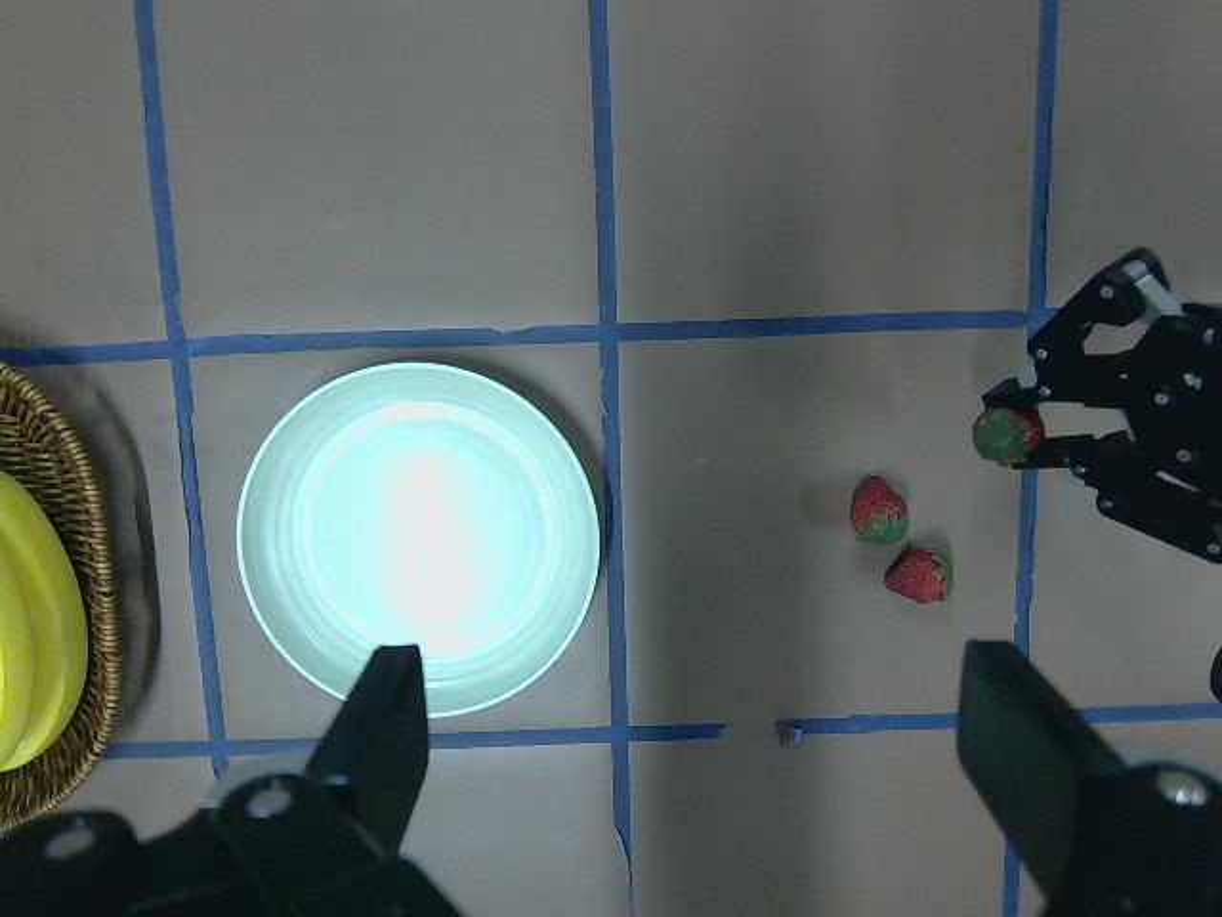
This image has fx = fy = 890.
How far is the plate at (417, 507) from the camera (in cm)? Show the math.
True size ≈ 19.6 cm
Edges: (242, 500), (595, 572)
Size in the image = √((595 - 242)² + (572 - 500)²) = 360 px
Distance = focal length · true size / size in the image = 890 · 19.6 / 360 = 48.5 cm
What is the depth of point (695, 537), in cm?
51.1
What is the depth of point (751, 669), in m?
0.523
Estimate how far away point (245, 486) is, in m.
0.481
